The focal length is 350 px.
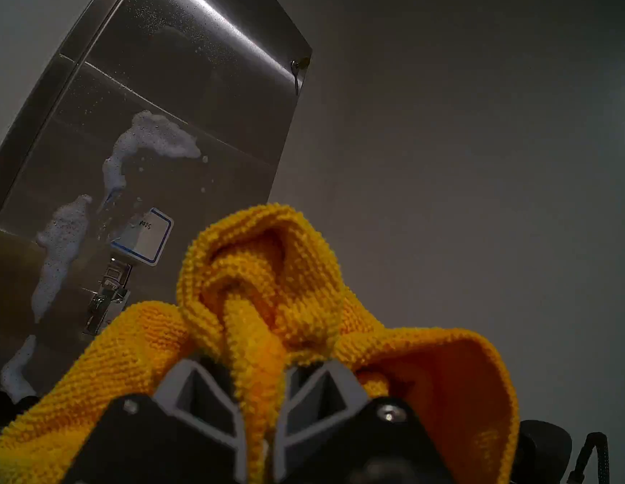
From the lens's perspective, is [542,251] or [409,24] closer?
[542,251]

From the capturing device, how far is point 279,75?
21.20 inches

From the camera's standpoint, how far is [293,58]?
56.5 cm

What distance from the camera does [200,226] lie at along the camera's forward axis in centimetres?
41.8

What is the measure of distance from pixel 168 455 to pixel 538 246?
711 millimetres

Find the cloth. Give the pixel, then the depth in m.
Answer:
(252, 285), 0.106 m

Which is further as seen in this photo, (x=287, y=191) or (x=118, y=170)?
(x=287, y=191)

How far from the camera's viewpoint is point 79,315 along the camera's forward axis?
0.980 ft

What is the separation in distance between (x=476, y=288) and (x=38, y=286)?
659 millimetres

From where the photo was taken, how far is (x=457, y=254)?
0.68 m

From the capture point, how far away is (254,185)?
0.50m

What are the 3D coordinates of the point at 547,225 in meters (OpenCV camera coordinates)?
(0.425, -0.030, 0.631)

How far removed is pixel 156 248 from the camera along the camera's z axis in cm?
36.7

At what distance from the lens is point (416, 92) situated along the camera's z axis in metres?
0.81

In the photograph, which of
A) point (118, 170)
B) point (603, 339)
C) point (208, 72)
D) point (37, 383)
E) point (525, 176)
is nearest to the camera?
point (37, 383)

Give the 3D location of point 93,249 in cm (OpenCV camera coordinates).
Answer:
(-21.0, 0.7, 30.9)

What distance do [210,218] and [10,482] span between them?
0.38m

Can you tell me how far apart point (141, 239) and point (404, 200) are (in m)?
0.55
